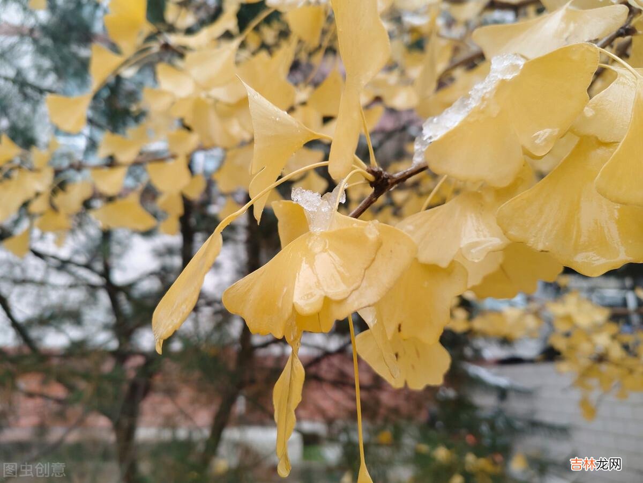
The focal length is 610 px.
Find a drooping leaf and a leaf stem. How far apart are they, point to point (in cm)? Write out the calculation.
Drooping leaf: pixel (510, 116), depth: about 17.9 cm
Leaf stem: pixel (357, 392), depth: about 17.8 cm
Offset in the image plane: about 9.2 cm
Depth offset = 17.9 - 17.8 = 0.1 cm
Straight-line distance = sqrt(offset in the image plane^2 + depth offset^2) = sqrt(9.2^2 + 0.1^2) = 9.2 cm
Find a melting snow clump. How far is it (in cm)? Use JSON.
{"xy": [466, 102], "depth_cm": 19.6}
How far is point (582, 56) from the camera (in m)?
0.169
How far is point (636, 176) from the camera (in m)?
0.156
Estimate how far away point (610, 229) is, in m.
0.172
